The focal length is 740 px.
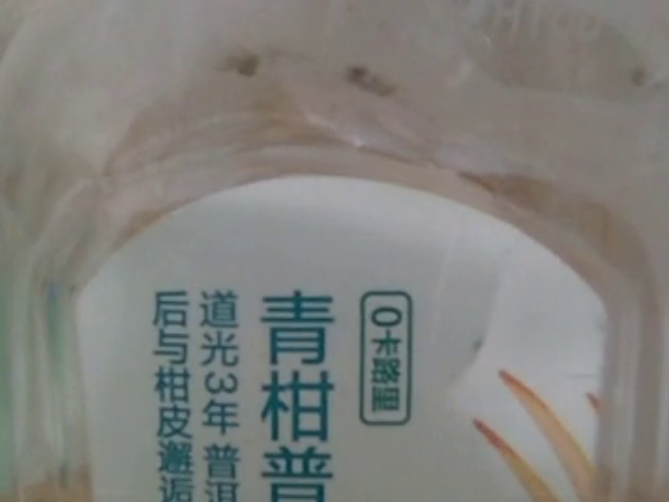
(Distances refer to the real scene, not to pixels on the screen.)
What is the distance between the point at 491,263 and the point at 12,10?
0.307ft

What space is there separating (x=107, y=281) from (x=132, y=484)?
1.5cm

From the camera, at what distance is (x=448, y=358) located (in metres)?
0.053

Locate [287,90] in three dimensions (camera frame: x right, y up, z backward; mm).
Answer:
(-4, 13, -59)

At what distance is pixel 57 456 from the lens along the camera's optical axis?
0.057 m

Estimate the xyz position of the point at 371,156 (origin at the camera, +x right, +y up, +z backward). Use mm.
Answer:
(3, 7, -55)

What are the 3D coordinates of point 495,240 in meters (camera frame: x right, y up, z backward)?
(0.012, 0.001, -0.054)

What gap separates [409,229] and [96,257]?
0.91 inches

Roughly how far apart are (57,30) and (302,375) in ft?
0.246

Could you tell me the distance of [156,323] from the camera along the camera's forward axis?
0.053m

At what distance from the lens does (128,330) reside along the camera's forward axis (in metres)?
0.054

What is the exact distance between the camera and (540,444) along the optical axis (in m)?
0.054

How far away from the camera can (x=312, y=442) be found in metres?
0.053

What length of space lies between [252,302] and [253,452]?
0.035 feet

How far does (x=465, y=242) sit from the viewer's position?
5.3 centimetres

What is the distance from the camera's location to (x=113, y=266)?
2.12 inches

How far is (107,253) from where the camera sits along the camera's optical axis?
2.13 inches
